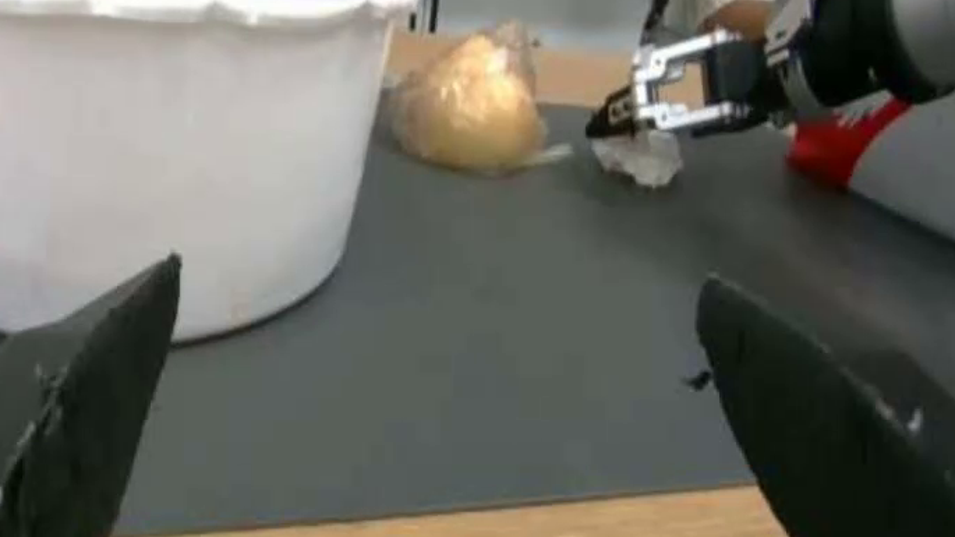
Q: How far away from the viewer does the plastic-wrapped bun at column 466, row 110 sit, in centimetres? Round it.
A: 41 cm
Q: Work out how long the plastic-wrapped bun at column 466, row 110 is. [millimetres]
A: 90 mm
